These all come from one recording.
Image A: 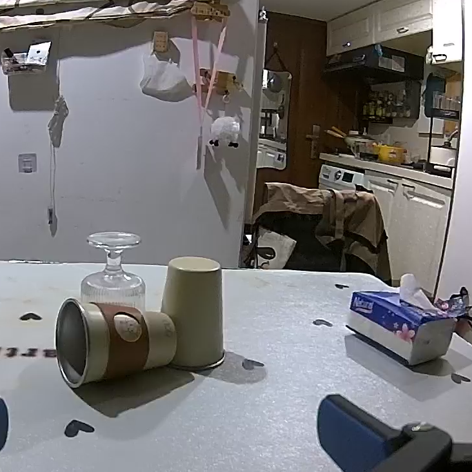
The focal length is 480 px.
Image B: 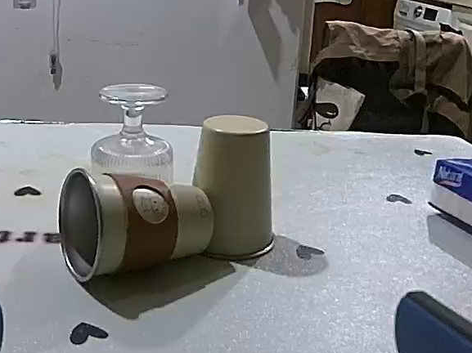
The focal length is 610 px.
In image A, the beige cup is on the left.
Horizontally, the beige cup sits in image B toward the left.
